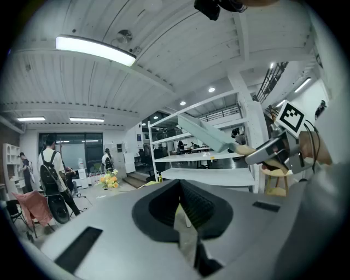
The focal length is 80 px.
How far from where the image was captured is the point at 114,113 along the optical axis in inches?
94.72

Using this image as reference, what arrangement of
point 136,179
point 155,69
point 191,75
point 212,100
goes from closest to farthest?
point 212,100, point 155,69, point 191,75, point 136,179

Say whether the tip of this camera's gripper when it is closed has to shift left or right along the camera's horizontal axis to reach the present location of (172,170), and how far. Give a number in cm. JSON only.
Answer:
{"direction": "left", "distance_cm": 12.2}

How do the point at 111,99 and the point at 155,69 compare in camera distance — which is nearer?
the point at 155,69

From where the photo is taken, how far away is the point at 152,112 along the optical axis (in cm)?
285.3

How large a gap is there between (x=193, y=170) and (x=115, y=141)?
415.4 centimetres

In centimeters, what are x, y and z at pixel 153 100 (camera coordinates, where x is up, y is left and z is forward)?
(132.8, 79.2, 256.2)

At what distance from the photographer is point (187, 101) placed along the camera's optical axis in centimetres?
602.2

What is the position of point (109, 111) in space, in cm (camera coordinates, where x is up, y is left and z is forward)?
(95.6, 227.5, 228.5)

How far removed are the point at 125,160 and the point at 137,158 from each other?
0.79m

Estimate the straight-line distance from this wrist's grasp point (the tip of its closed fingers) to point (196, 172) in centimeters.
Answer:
172.3

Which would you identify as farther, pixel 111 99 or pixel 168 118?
pixel 111 99

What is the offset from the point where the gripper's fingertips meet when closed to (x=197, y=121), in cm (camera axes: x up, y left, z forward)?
(14.3, -9.4, 27.3)

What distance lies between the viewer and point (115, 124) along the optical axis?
3.79 meters

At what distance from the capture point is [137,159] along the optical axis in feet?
14.54

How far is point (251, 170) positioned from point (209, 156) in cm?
77.2

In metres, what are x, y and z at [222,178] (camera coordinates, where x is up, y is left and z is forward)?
(-0.618, -0.729, 1.145)

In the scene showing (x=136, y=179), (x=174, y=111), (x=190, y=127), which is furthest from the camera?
(x=174, y=111)

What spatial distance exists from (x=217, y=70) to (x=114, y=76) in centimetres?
227.9

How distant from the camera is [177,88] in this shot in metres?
2.06

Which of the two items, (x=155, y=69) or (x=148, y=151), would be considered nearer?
(x=155, y=69)

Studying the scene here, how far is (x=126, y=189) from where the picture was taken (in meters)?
2.43

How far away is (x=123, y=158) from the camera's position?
147.07 inches

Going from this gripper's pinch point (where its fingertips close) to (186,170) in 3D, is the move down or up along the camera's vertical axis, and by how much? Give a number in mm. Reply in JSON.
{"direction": "down", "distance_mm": 683}

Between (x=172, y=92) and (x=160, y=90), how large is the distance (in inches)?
15.26

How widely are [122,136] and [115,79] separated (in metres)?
3.45

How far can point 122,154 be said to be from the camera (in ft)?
12.24
